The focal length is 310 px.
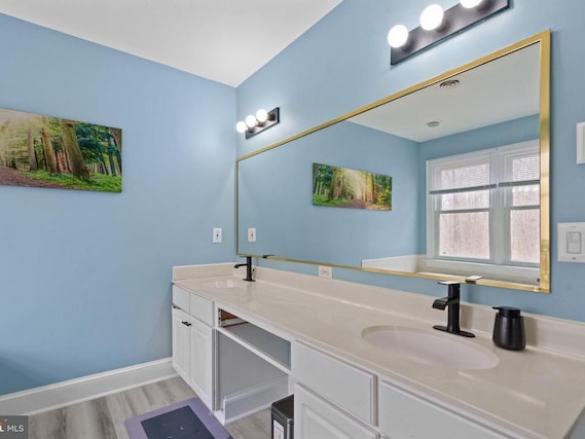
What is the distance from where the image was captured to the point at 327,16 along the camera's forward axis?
1.84 meters

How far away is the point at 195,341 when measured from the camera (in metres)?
1.94

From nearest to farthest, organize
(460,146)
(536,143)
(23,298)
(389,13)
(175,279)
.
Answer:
(536,143)
(460,146)
(389,13)
(23,298)
(175,279)

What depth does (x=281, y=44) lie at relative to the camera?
84.2 inches

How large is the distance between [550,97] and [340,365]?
3.67ft

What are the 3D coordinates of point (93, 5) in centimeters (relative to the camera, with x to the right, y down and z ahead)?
(-115, -123, 174)

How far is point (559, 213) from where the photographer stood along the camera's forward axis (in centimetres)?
103

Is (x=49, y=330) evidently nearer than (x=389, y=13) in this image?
No

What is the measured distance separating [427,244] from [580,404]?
0.73m

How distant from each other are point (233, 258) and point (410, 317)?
1.69 meters

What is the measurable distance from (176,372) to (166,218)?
3.93 feet

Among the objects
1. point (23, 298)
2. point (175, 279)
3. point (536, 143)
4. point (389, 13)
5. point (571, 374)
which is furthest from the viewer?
point (175, 279)

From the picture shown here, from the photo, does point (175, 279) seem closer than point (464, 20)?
No

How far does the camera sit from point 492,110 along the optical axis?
1186 millimetres

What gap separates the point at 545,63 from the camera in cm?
104

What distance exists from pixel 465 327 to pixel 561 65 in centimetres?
96

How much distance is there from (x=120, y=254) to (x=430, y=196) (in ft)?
6.65

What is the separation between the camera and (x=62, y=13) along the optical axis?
5.90ft

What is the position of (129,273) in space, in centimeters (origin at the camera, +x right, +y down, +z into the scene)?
(-119, 39, 220)

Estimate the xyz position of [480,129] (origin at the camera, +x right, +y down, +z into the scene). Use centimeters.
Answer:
(73, -35, 121)

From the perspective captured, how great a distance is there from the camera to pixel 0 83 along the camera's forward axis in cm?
178

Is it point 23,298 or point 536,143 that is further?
point 23,298

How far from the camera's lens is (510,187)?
112 centimetres
